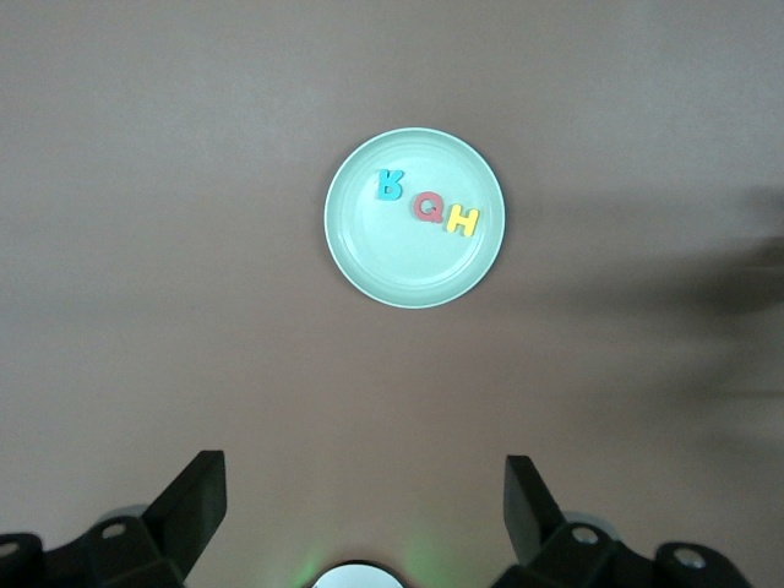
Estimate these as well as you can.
In the wrist camera image, the vertical offset of the mint plate seen at (x=393, y=265) from the gripper's pointing line is 0.067 m up.
The lateral offset of the mint plate seen at (x=393, y=265) from the gripper fingertips is 0.007 m to the right.
